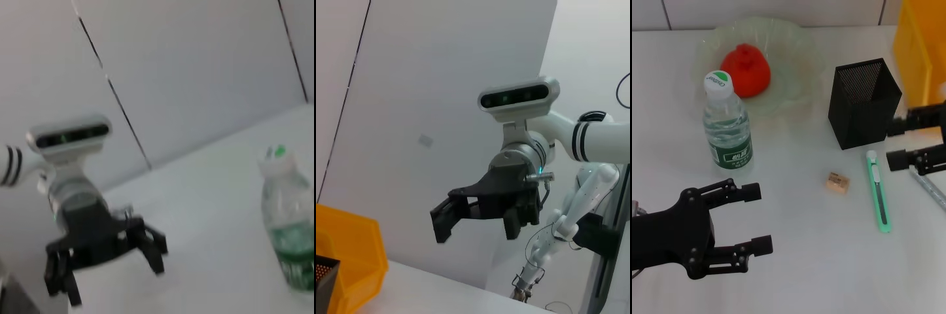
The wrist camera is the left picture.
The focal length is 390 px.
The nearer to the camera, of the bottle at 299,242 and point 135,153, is the bottle at 299,242.
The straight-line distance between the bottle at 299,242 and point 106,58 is 59.9cm.
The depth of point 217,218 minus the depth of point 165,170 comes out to -26.2cm.
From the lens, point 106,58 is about 83.2cm away.
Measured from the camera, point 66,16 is 79.5cm away.
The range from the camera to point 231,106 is 91.3cm.
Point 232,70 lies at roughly 88.5cm from the camera.
